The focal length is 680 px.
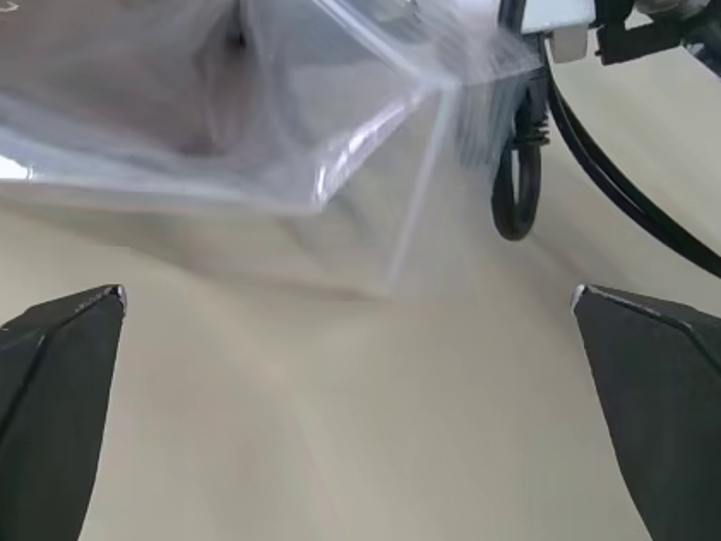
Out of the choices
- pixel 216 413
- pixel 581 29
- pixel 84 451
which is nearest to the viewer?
pixel 84 451

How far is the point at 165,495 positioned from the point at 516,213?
13.7 centimetres

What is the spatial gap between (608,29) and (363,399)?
0.131m

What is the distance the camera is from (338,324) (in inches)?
7.25

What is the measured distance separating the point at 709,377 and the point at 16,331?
0.248 feet

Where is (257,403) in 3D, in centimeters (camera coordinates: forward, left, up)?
(15.4, 2.4, -3.1)

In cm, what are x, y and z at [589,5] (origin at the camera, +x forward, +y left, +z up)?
(19.2, -6.3, 7.3)

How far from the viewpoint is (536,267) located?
10.14 inches

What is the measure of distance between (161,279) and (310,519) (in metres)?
0.065

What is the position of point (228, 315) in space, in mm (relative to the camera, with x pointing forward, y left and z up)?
(165, 33, -11)

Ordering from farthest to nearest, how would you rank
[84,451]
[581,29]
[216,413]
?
[581,29]
[216,413]
[84,451]

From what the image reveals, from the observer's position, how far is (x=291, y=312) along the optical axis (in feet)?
0.581

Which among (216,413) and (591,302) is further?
(216,413)

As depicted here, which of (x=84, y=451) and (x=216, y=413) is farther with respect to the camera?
(x=216, y=413)

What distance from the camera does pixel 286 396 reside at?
16.1cm

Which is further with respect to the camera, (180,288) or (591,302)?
(180,288)

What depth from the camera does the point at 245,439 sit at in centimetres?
14.6

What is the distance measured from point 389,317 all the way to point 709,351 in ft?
0.406

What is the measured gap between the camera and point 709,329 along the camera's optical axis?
3.20 inches

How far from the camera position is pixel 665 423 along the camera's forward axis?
8.2 cm

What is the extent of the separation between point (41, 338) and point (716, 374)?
0.072 metres

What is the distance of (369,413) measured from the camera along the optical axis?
0.173 m

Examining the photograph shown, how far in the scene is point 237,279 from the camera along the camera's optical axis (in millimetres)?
174
